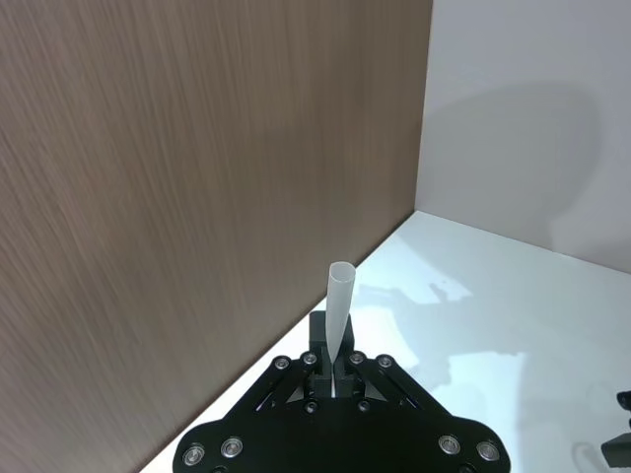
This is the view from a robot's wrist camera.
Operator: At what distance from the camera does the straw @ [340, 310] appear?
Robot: 14.7 cm
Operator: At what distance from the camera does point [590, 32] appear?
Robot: 47.8 cm
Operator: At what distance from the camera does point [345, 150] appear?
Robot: 50.9 cm
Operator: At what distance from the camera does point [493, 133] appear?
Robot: 61.4 cm
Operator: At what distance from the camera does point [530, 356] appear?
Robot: 48.5 cm
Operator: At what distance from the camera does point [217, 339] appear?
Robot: 42.7 cm
